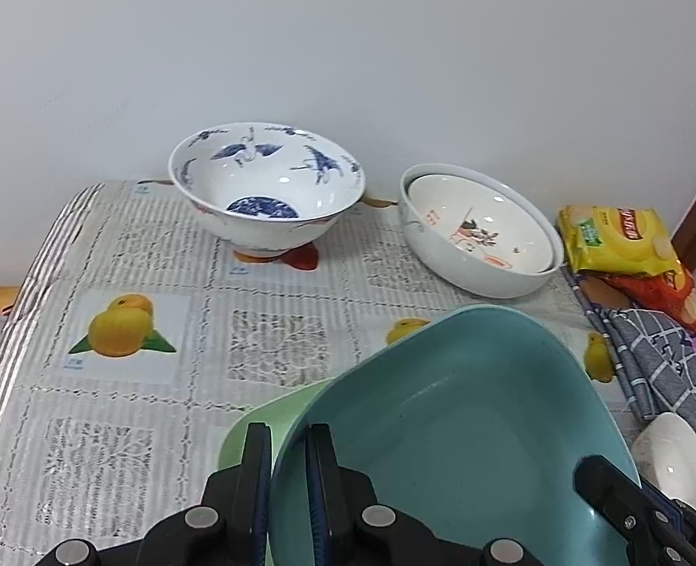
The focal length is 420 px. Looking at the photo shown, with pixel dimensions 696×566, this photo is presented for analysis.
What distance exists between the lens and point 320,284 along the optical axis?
0.387m

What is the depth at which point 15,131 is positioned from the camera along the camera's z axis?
365 millimetres

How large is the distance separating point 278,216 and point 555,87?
1.268 feet

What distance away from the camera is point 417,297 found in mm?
409

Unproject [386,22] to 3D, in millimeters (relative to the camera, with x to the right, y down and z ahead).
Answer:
(50, -277, 381)

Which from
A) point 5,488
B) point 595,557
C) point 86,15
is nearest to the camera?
point 595,557

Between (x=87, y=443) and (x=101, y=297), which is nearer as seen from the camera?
(x=87, y=443)

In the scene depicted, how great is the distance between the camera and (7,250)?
1.525 feet

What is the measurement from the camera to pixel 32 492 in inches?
7.46

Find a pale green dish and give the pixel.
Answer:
[287, 412]

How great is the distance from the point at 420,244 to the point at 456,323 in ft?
0.828

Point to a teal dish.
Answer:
(462, 456)

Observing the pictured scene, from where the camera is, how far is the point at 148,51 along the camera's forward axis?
357mm

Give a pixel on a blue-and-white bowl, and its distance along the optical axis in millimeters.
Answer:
(268, 195), 442 millimeters

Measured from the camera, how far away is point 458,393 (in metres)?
0.162

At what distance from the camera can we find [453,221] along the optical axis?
504 mm

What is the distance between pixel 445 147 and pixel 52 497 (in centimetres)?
52.9

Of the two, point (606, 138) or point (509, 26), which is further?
point (606, 138)

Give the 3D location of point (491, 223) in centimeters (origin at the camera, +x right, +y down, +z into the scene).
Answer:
(18.3, -7.8, 50.4)

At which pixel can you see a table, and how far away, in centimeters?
(129, 401), 25.8 centimeters

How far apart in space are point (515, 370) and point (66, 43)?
1.633 ft

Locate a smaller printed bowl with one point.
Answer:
[480,228]
